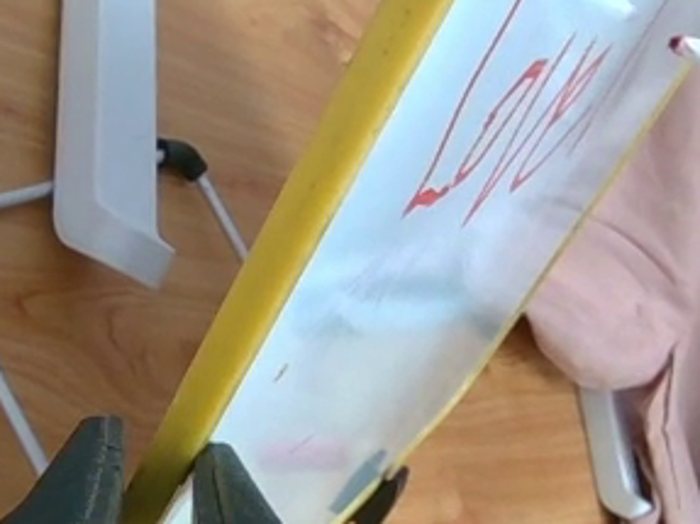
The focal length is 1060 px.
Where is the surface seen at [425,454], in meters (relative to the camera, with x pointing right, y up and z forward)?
(0.035, -0.094, 0.523)

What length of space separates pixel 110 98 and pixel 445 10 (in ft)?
0.801

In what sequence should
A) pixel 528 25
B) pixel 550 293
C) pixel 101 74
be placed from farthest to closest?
pixel 550 293 > pixel 101 74 > pixel 528 25

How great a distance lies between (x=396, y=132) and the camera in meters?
0.126

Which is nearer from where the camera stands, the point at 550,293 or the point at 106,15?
the point at 106,15

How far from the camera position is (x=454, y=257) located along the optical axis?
0.203 meters

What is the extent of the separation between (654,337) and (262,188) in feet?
1.161

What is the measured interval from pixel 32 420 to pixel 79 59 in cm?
12.3

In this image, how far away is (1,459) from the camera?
280mm

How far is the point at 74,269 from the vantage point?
33.5 centimetres

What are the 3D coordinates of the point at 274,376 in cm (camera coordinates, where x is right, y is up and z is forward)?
(-1.1, -1.6, 14.4)

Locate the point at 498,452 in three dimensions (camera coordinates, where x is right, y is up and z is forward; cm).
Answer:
(8.0, -10.6, 60.4)

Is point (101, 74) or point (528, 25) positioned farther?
point (101, 74)

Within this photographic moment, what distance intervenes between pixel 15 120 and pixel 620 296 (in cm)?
46.3

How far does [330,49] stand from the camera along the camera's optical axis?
582 mm

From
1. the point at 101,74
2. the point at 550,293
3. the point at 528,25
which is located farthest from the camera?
the point at 550,293

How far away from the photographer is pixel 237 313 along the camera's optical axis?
0.127 metres

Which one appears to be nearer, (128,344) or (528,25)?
(528,25)

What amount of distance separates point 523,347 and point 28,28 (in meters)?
0.431

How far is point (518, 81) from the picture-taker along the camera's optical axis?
16.3 cm

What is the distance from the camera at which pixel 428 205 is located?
0.163 meters

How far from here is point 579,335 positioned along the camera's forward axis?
669mm

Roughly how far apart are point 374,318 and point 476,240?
0.131 feet
